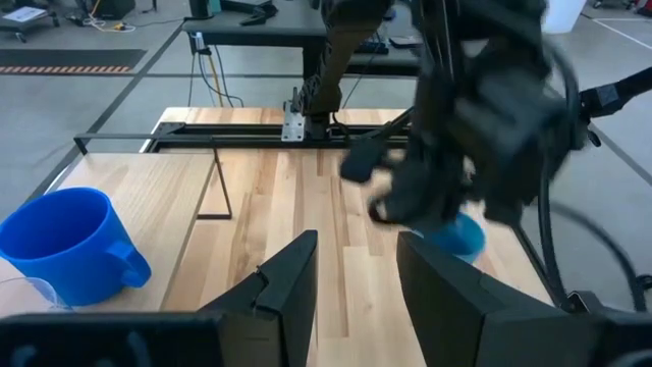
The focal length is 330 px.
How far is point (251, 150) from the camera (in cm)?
75.4
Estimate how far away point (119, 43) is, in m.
3.101
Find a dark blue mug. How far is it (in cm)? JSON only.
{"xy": [62, 227], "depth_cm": 31.5}
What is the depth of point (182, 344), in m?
0.036
